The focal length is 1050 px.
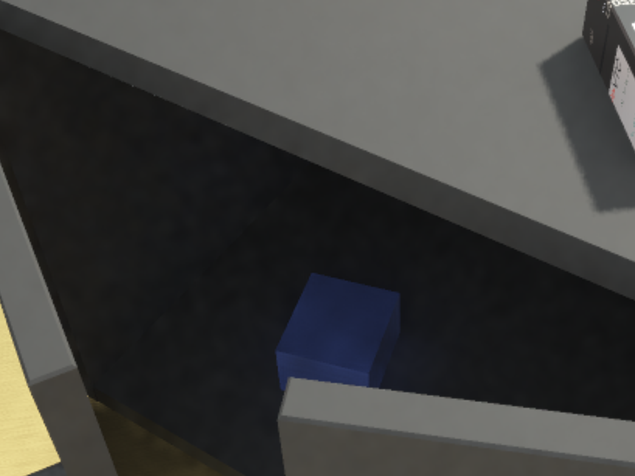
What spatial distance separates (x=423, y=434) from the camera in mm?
272

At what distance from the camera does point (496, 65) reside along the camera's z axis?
0.375m

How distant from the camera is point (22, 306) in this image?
0.309 m

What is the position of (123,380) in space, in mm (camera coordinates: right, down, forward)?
(-118, 87, 643)

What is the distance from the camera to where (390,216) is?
72.7 centimetres

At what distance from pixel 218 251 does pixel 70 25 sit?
1.038 ft

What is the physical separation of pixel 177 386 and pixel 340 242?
0.152 metres

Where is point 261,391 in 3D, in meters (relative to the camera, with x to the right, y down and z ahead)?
(-0.033, 0.092, 0.632)

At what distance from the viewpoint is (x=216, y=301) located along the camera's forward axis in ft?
2.239

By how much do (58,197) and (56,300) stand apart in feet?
0.223

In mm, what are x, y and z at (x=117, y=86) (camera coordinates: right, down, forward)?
(-104, -79, 551)

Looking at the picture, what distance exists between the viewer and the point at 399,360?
64.2 cm

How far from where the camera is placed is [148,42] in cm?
39.4

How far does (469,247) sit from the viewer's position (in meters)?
0.703

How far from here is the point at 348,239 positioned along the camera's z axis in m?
0.714
